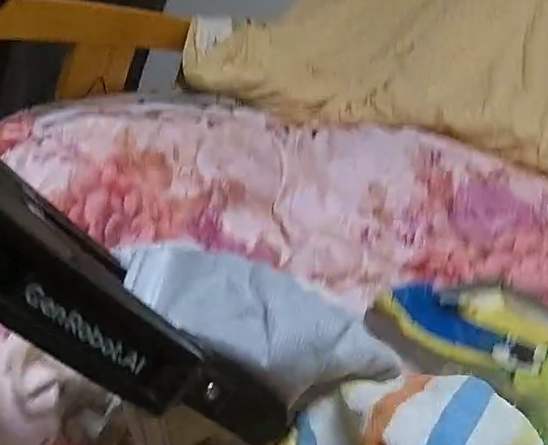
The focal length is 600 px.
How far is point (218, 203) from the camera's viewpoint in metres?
0.615

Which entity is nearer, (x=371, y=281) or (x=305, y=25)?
(x=371, y=281)

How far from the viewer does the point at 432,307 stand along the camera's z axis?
23.64 inches

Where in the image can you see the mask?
(261,313)

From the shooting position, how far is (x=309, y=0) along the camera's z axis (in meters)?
1.276

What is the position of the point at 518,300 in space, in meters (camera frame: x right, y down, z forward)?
(0.289, 0.089, 0.667)

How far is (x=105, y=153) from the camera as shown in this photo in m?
0.536

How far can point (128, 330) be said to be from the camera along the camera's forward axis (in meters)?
0.145

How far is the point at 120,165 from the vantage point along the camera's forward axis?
0.545 metres

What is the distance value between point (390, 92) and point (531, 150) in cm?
25.3

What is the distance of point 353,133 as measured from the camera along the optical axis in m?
0.927

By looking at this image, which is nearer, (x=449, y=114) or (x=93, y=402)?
(x=93, y=402)

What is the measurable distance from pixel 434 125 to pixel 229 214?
0.434 metres

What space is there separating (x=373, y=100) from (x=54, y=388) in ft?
2.545

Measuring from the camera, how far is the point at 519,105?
909 mm

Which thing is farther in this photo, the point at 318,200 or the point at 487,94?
the point at 487,94

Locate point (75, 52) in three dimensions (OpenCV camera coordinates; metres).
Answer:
(-0.281, -0.243, 0.781)

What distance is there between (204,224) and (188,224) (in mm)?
17
